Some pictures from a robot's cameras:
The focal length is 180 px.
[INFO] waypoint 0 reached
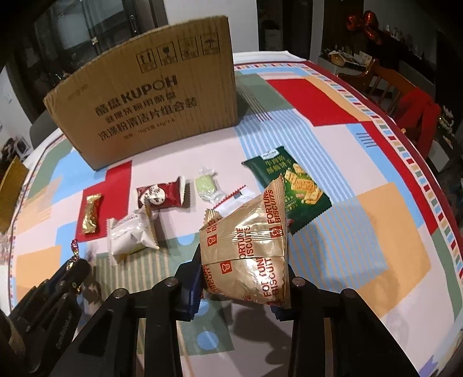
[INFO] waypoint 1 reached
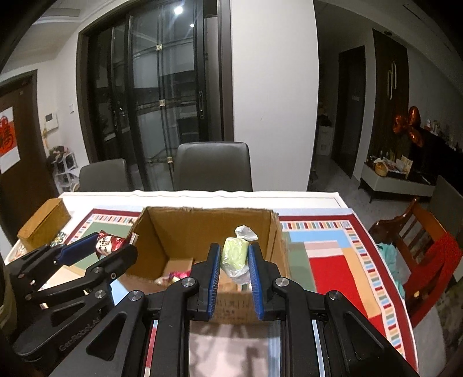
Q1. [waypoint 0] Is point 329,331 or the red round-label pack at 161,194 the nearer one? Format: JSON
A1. {"answer": "point 329,331"}

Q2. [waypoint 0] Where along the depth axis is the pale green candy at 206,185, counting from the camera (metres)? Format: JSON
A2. {"answer_m": 0.169}

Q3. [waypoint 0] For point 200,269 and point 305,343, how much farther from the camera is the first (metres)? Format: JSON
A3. {"answer_m": 0.046}

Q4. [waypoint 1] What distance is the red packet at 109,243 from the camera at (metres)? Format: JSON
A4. {"answer_m": 0.127}

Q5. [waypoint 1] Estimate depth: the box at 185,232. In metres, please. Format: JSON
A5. {"answer_m": 0.324}

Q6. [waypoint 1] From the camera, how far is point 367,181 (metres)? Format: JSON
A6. {"answer_m": 1.802}

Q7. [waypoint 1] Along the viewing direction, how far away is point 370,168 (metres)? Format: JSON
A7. {"answer_m": 1.717}

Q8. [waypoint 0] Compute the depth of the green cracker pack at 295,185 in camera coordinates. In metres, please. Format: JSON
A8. {"answer_m": 0.160}

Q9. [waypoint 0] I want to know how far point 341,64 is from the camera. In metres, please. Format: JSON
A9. {"answer_m": 1.302}

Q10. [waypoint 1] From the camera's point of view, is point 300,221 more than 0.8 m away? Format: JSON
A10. {"answer": false}

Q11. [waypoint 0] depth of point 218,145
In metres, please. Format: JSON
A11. {"answer_m": 0.210}

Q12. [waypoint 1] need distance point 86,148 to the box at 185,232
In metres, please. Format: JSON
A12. {"answer_m": 1.893}

